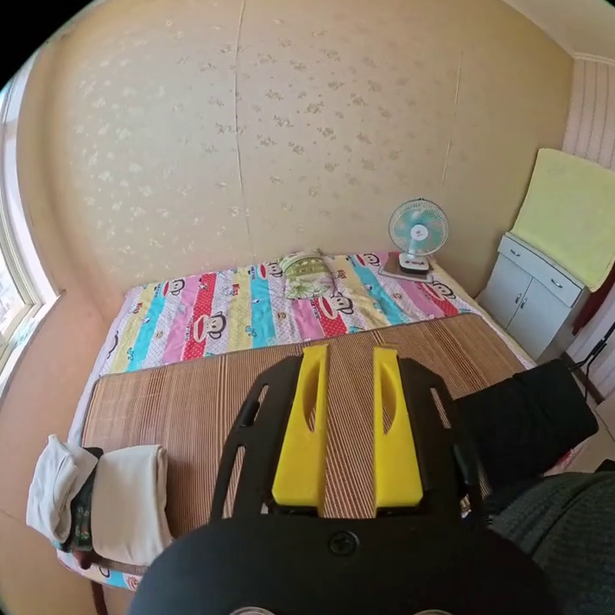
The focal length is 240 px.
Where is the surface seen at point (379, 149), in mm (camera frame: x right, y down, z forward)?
(448, -1135, 1513)

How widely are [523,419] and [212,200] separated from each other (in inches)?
82.54

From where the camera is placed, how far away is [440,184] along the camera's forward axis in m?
1.70

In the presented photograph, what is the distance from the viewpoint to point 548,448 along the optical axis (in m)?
0.51

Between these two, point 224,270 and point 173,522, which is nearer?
point 173,522

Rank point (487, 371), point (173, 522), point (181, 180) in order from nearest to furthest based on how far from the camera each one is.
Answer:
point (173, 522) < point (487, 371) < point (181, 180)

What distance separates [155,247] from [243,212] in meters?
0.70

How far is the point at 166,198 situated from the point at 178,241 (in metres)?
0.32

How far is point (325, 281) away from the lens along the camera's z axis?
1596mm

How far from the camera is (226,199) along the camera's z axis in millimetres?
1578

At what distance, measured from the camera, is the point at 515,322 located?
2.00 meters

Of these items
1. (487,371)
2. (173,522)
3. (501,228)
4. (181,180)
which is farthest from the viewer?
(501,228)

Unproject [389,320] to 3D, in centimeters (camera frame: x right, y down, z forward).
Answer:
(45.3, 6.4, 131.2)

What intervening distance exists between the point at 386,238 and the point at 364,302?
0.80 m

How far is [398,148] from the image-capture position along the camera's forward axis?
1.51 metres

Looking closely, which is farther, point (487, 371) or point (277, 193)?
point (277, 193)

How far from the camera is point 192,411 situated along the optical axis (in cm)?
90.0

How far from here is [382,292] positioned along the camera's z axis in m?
1.53

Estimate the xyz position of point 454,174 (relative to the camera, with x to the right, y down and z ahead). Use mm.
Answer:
(1138, -1170, 1651)

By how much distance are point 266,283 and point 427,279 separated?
1137mm

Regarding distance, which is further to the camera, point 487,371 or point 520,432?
point 487,371

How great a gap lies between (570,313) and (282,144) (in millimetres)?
2668

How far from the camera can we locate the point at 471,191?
1.75m
